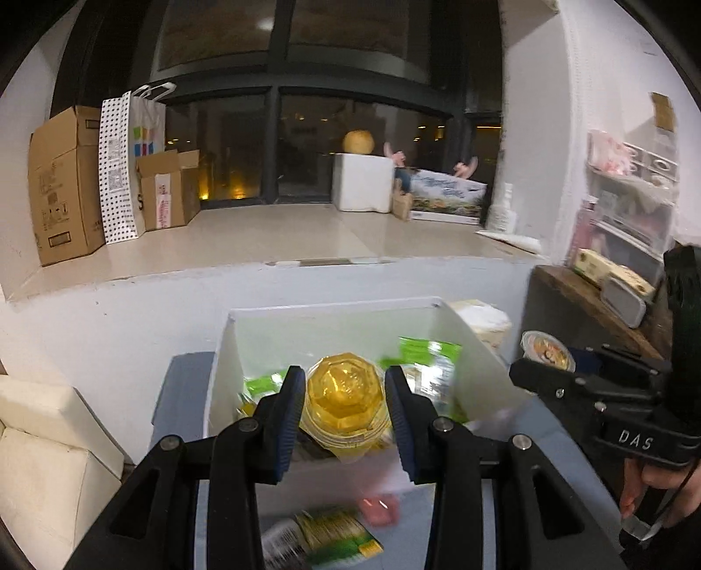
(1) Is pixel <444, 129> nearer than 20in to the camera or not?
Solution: no
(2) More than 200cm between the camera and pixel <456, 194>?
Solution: no
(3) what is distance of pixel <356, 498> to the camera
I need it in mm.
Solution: 206mm
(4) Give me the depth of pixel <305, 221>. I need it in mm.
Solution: 662mm
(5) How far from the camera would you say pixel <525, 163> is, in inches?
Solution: 24.5in
